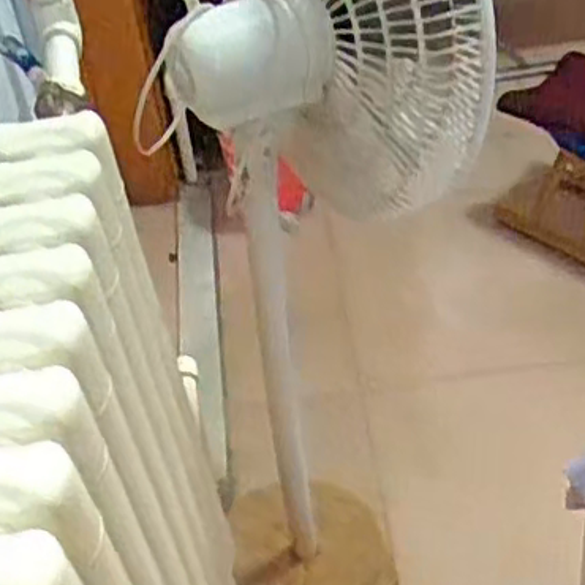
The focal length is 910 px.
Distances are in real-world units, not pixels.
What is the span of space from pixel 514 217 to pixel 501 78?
2.458 ft

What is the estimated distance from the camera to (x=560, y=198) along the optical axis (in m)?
2.071

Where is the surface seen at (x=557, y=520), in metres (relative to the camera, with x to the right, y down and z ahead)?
(0.486, 0.419, 1.633)

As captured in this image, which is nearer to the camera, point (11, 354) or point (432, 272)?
point (11, 354)

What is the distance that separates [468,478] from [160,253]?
848mm

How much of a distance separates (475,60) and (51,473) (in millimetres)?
531

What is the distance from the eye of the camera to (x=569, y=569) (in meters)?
1.616

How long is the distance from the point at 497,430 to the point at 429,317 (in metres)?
0.245

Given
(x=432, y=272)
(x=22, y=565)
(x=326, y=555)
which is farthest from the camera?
(x=432, y=272)

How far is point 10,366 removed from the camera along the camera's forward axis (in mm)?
562

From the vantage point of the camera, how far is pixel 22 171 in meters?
0.686

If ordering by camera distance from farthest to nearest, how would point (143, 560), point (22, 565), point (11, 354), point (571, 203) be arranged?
point (571, 203)
point (143, 560)
point (11, 354)
point (22, 565)

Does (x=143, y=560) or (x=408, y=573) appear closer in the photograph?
(x=143, y=560)

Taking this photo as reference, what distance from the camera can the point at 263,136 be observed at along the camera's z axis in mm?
919

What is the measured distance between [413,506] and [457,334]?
32.8 cm

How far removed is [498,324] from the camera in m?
1.773

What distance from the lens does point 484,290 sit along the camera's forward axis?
1.858m

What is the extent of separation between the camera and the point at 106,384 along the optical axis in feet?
2.059

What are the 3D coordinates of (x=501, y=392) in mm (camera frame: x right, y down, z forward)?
(383, 184, 1644)

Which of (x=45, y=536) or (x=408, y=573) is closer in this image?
(x=45, y=536)

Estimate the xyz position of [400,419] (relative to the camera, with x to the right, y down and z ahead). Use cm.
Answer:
(19.1, 22.5, 158.4)

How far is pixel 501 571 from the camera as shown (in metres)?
1.585

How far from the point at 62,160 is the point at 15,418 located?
0.815 ft
